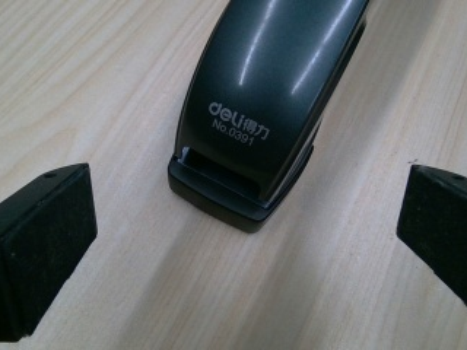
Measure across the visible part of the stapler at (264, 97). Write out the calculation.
Actual size: about 4.3 cm
Opposite edges: (196, 69), (320, 121)
Size in the image = sqrt((320 - 196)^2 + (121 - 69)^2) = 134 px
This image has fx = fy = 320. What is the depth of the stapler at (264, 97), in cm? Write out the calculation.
Distance from the camera = focal length * actual size / size in the image = 320 * 4.3 / 134 = 10.3 cm
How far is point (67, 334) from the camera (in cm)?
11.9
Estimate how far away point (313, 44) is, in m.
0.097
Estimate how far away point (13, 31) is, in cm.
17.3
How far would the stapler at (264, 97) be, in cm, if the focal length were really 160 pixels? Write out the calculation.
Distance from the camera = focal length * actual size / size in the image = 160 * 4.3 / 134 = 5.1 cm
